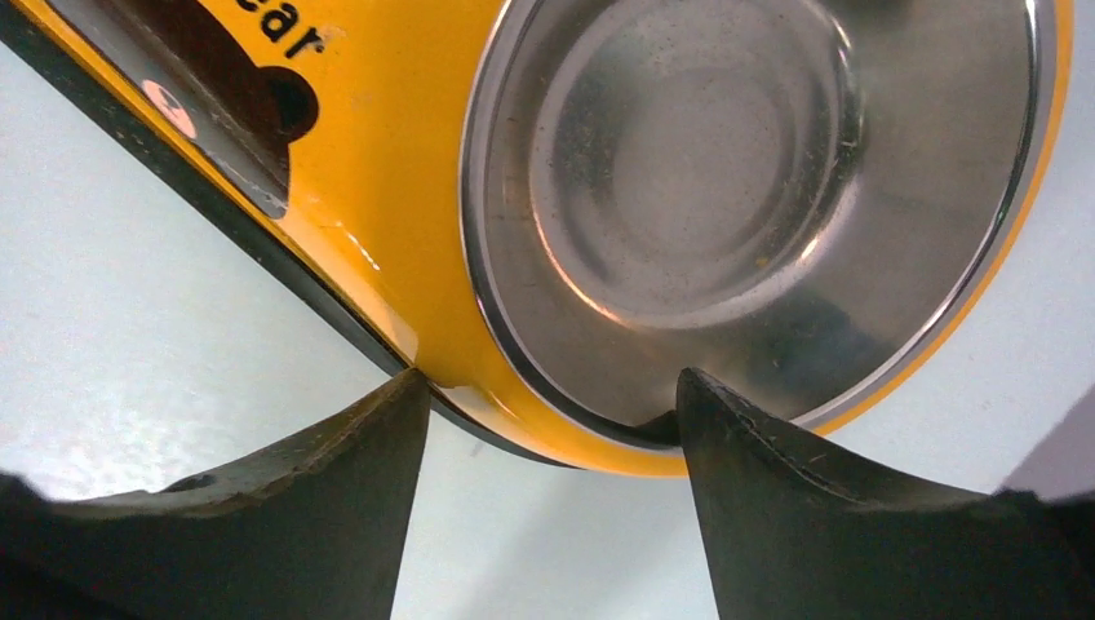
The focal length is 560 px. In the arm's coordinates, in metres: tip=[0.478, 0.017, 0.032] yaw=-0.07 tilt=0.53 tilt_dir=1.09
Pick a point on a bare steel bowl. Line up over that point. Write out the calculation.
Bare steel bowl: pixel (697, 155)
Spot straight below the gripper: (549, 377)
Gap right in the image ≈ 0.049 m
Gap up in the image ≈ 0.054 m
Image right, in the arm's axes = (cos(yaw), sin(yaw)) = (cos(-0.07), sin(-0.07)) = (0.998, -0.070)
Image up, in the arm's axes = (-sin(yaw), cos(yaw)) = (0.070, 0.998)
Move = gap right × image right + gap up × image up = 0.049 × (0.998, -0.070) + 0.054 × (0.070, 0.998) = (0.053, 0.050) m
Target = tip + move = (0.478, 0.017) + (0.053, 0.050) = (0.531, 0.067) m
Length of the move = √(0.053² + 0.050²) = 0.073 m
Already lined up (within 0.02 m)? 0.073 ≥ 0.02, so no
